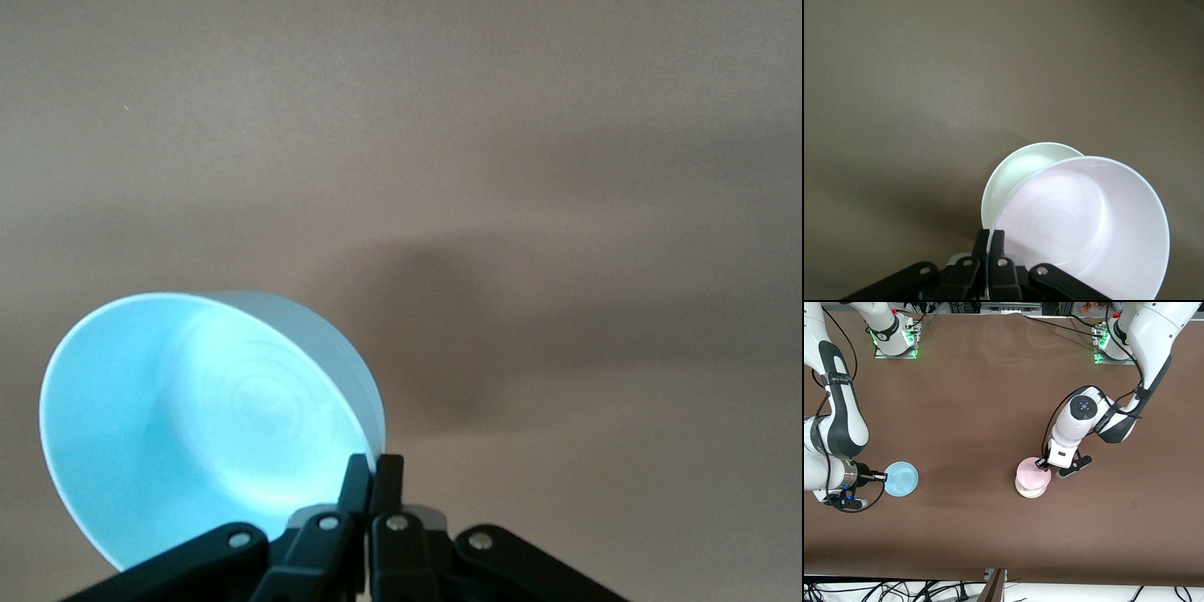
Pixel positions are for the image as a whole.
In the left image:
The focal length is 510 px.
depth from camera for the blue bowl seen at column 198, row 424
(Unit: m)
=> The blue bowl seen at column 198, row 424 sits about 0.20 m away.
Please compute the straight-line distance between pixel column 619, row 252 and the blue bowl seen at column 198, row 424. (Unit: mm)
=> The distance is about 217 mm.
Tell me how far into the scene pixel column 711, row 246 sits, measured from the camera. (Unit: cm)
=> Depth: 25 cm.
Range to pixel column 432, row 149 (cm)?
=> 26 cm, roughly.
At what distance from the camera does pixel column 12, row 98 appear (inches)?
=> Estimated at 11 in.
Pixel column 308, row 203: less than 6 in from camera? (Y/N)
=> N
